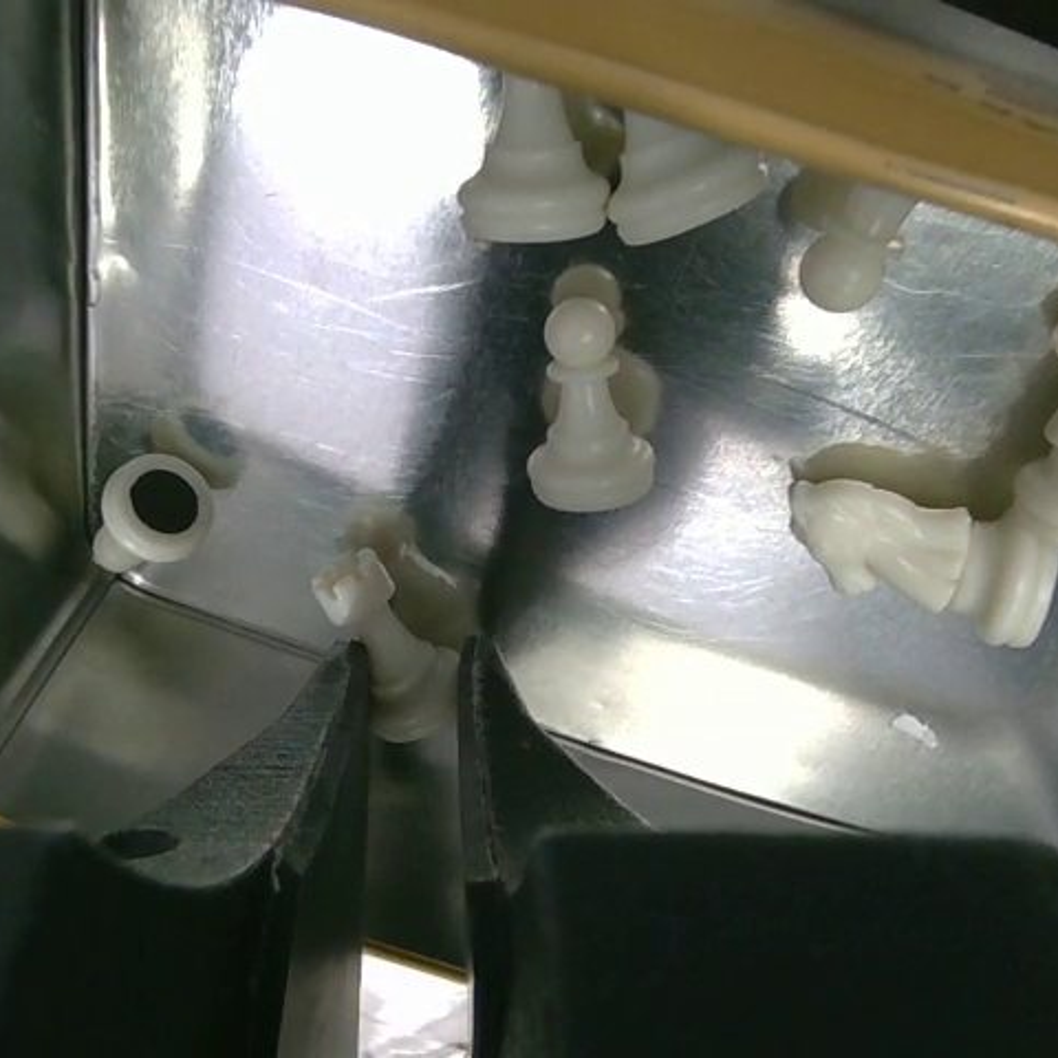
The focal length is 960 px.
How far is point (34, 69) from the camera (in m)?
0.094
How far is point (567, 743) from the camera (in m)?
0.165
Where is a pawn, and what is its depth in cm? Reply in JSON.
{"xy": [596, 461], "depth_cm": 11.8}
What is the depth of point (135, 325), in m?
0.127
